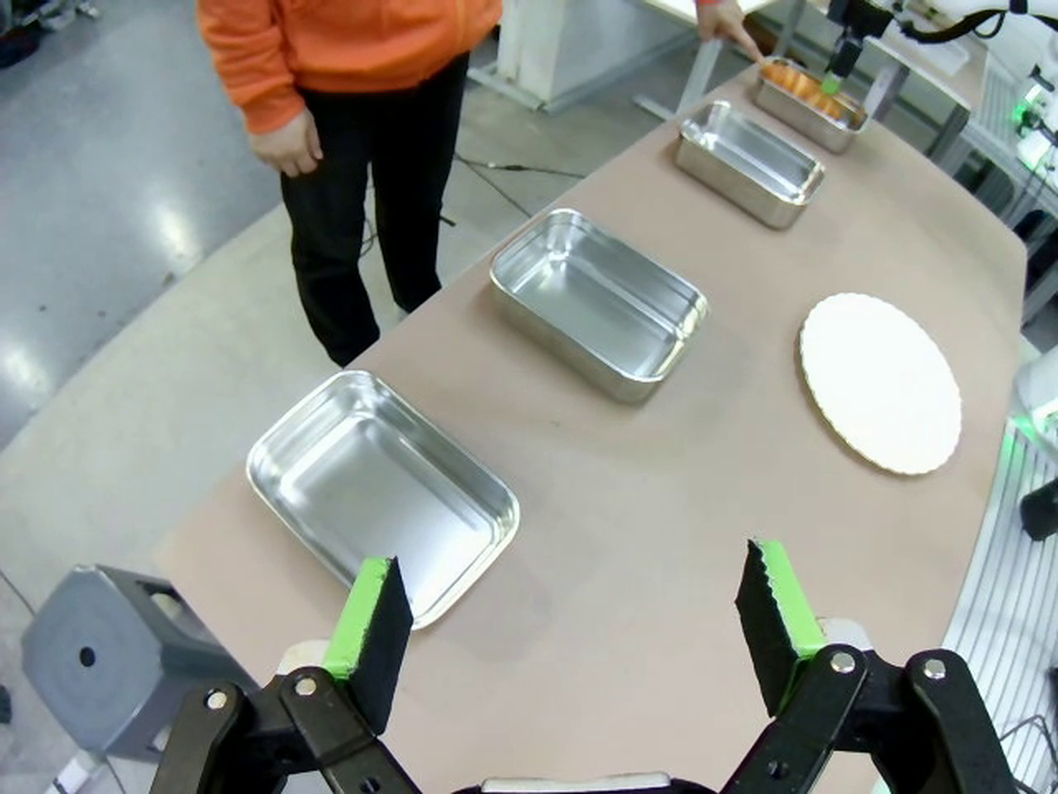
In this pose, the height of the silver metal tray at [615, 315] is 0.05 m.
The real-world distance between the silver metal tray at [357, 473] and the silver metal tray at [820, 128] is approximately 0.80 m.
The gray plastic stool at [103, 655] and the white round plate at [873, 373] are 1.15 m apart.
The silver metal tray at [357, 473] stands 0.05 m high.
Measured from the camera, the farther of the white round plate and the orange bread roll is the orange bread roll.
